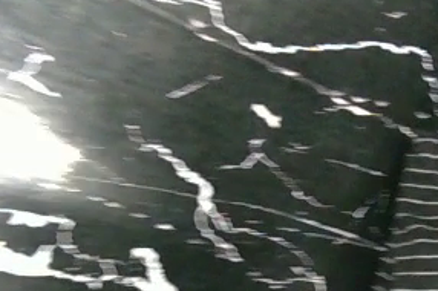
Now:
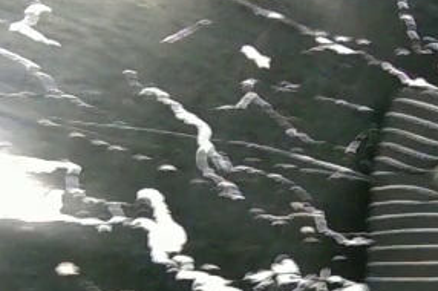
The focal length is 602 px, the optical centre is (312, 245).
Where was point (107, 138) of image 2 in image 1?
[105, 194]
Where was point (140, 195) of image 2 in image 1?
[134, 253]
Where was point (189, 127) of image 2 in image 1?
[190, 186]
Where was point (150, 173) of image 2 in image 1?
[146, 232]
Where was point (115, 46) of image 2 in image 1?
[119, 100]
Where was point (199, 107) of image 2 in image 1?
[203, 166]
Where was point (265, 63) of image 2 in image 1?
[275, 122]
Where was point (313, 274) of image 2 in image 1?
out of view
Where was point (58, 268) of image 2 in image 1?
out of view
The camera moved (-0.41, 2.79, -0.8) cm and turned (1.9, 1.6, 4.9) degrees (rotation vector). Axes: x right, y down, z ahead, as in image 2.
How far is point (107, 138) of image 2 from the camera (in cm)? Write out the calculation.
Match in image 1: (105, 194)
Lens distortion: small
Without the rotation = (105, 194) rotated by (-1.9, -1.6, -4.9) degrees = (84, 232)
Disparity in y = 232 − 138 = 94 px
Pixels from centre = 232 − 245 = -13 px
Depth = (focal length × move down − pixels from centre × move ahead) / disparity = (602 × 2.79 − (-13) × (-0.8)) / 94 = (1679.58 − 10.4) / 94 = 1669.18 / 94 = 17.8 cm
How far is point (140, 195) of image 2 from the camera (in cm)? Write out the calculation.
Match in image 1: (134, 253)
Lens distortion: small
Without the rotation = (134, 253) rotated by (-1.9, -1.6, -4.9) degrees = (118, 289)
Disparity in y = 289 − 195 = 94 px
Pixels from centre = 289 − 245 = 44 px
Depth = (focal length × move down − pixels from centre × move ahead) / disparity = (602 × 2.79 − 44 × (-0.8)) / 94 = (1679.58 − (-35.2)) / 94 = 1714.78 / 94 = 18.2 cm
